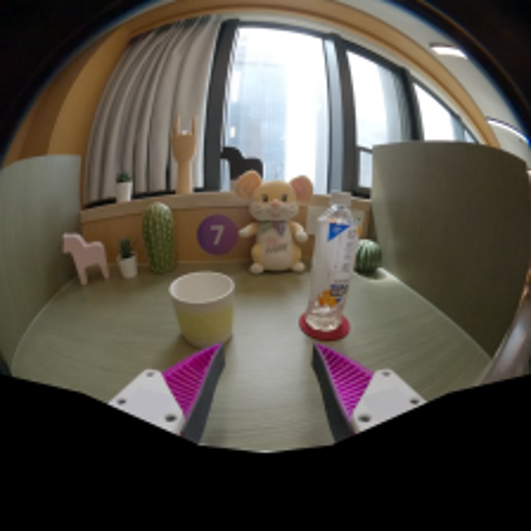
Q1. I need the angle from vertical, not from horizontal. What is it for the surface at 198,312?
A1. 4 degrees

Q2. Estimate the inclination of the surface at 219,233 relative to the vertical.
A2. 1 degree

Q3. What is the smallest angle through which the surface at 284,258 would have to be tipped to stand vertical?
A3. 7 degrees

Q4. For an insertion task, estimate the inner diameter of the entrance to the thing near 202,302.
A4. 9cm

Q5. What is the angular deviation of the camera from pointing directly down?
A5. 68 degrees

